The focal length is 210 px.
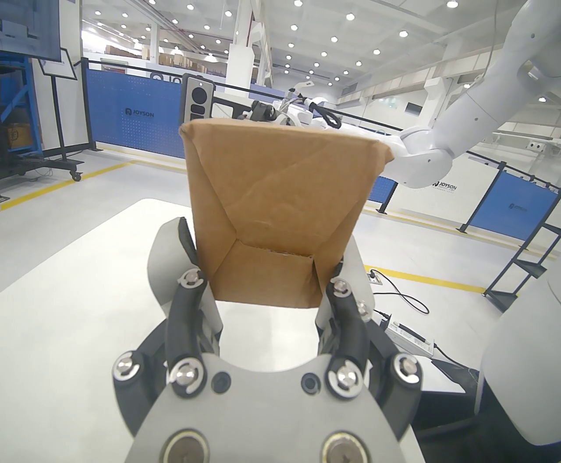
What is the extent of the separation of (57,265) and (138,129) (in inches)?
127.19

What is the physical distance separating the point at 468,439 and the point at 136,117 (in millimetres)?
3845

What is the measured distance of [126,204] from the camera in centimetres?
180.3

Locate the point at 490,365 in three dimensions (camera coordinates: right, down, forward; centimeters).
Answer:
(38.4, 22.5, 32.4)

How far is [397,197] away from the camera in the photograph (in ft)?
10.385

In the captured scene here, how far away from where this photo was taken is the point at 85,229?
4.543 ft

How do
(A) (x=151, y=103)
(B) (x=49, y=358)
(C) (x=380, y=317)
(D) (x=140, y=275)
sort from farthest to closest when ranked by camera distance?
(A) (x=151, y=103), (C) (x=380, y=317), (D) (x=140, y=275), (B) (x=49, y=358)

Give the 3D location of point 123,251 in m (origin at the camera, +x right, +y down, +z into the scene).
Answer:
(-0.290, 0.031, 0.412)

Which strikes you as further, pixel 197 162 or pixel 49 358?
pixel 49 358

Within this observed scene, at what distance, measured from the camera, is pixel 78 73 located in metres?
2.372

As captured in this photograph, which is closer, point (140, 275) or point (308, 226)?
point (308, 226)

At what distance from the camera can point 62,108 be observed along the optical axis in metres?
2.287

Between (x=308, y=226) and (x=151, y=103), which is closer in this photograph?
(x=308, y=226)

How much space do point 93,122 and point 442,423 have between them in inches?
166.81

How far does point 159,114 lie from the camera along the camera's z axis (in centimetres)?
270.3

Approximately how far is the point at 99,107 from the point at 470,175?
5.318 metres

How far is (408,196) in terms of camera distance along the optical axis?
3143 mm

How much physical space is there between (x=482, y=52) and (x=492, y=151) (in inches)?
60.96

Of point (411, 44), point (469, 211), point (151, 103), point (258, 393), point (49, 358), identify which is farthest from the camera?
point (411, 44)

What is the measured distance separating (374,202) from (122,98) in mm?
3818

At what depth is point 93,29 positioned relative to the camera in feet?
9.525

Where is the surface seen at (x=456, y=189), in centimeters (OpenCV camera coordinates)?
(284.5, -69.5, 301.4)

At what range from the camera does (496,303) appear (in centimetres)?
163.4
